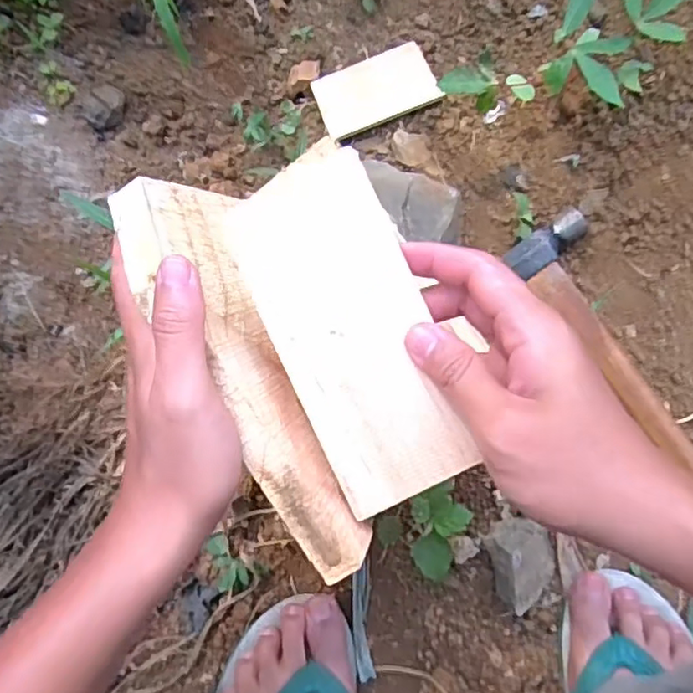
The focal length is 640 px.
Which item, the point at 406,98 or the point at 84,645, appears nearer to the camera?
the point at 84,645

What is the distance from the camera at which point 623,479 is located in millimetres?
247

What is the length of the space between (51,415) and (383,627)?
0.315 m

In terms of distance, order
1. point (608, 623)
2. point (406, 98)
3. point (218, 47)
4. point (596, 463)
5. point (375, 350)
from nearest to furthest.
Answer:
point (596, 463), point (375, 350), point (608, 623), point (406, 98), point (218, 47)

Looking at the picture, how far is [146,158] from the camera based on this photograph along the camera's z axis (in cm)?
60.1

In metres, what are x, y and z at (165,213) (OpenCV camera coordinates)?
(-0.090, -0.067, 0.317)

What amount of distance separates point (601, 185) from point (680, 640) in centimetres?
33.6

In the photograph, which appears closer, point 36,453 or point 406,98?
point 36,453

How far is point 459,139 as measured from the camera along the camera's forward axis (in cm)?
54.5

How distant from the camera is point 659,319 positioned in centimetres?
47.8

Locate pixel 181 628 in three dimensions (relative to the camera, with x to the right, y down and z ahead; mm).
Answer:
(-129, 219, 495)

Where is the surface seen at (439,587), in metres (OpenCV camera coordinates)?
(0.074, 0.191, 0.502)

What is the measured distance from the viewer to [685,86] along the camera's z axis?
0.462 m

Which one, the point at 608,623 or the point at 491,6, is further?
the point at 491,6

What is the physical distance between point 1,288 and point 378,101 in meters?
0.362

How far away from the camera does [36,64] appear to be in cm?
61.5

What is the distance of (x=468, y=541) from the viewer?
0.501m

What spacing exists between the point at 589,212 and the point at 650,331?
10.3cm

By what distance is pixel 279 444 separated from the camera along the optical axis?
0.286 metres

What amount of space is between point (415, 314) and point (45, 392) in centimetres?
35.7

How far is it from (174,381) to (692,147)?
1.368 feet

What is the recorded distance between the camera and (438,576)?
46.3 cm

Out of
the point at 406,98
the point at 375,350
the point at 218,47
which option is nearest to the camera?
the point at 375,350
